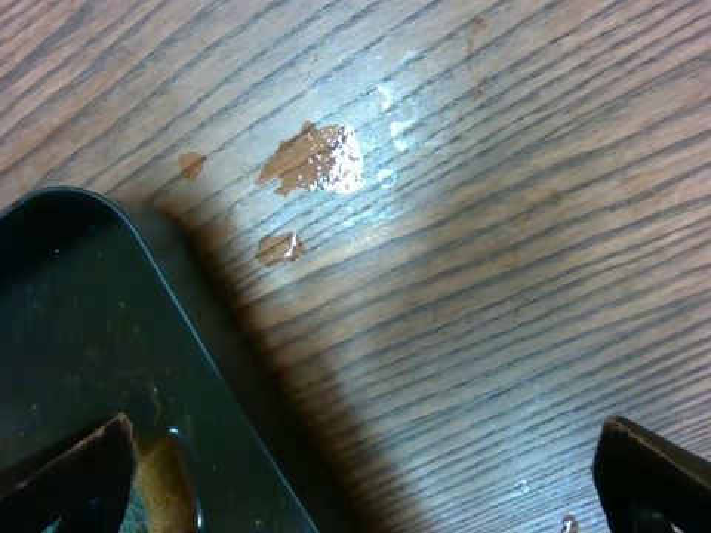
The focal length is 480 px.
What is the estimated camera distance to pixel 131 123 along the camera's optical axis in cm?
17.6

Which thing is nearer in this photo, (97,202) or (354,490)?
(97,202)

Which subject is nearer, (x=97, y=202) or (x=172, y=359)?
(x=97, y=202)

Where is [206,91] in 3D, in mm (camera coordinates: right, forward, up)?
(-53, 171, 62)

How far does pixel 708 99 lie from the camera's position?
0.501 feet

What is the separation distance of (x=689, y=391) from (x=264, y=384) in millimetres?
152

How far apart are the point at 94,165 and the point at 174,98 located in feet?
0.132

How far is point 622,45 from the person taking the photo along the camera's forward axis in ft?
0.502

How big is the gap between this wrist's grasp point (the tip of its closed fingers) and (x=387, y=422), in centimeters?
9.2

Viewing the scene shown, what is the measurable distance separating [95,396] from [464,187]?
0.164 m

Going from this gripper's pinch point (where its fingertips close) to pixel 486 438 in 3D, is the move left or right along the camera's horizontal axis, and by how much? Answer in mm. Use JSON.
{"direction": "right", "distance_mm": 48}

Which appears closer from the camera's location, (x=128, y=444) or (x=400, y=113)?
(x=128, y=444)

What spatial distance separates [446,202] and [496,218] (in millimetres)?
18

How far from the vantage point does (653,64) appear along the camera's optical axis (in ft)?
0.502

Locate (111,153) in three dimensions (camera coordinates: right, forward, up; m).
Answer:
(-0.090, 0.178, 0.042)

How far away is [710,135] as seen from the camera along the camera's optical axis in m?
0.154

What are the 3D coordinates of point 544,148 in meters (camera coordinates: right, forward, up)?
(0.064, 0.161, 0.040)

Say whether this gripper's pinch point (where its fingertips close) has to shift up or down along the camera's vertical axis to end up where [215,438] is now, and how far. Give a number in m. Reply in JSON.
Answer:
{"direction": "down", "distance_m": 0.033}

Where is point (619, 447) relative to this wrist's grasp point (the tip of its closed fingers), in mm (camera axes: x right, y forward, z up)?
(47, -9, 2)

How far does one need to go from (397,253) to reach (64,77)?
0.138 m

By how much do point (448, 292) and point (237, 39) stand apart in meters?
0.116

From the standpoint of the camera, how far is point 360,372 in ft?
0.593

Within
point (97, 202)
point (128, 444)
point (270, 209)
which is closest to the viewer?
point (128, 444)

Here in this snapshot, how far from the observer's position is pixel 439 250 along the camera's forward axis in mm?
170

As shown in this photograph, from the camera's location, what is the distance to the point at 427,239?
0.170 metres

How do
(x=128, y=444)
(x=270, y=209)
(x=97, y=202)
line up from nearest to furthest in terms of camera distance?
(x=128, y=444) → (x=97, y=202) → (x=270, y=209)

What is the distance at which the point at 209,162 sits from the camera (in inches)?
6.87
